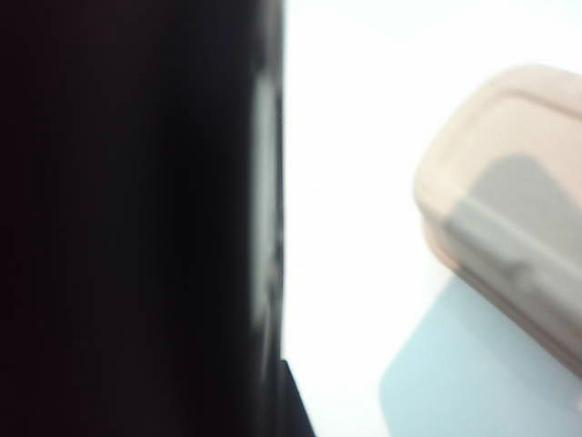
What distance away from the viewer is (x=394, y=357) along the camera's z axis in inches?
9.24

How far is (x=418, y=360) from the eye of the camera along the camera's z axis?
8.83 inches

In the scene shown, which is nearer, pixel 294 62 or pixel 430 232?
pixel 430 232

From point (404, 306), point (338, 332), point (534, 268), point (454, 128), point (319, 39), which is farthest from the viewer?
point (319, 39)

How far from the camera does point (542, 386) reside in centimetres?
18.1

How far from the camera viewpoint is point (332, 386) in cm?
25.7

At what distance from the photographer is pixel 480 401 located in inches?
7.75

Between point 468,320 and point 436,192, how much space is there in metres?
0.071

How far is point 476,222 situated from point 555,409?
0.086m

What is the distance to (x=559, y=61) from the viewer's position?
223 mm

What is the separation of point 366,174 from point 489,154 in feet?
0.389

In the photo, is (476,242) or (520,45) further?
(520,45)

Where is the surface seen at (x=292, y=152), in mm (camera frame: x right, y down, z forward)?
(-3, -57, 363)

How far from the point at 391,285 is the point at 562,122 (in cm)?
12.6

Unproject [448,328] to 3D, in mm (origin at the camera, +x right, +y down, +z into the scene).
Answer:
(80, 58, 218)

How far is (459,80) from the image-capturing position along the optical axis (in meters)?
0.264

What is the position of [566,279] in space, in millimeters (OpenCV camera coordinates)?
(94, 21, 144)

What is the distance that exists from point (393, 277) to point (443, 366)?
0.188ft

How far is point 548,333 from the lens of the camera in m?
0.175

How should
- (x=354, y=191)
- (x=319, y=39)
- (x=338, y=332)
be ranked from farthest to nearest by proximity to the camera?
(x=319, y=39)
(x=354, y=191)
(x=338, y=332)

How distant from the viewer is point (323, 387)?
0.859ft

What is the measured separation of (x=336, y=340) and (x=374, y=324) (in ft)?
0.099
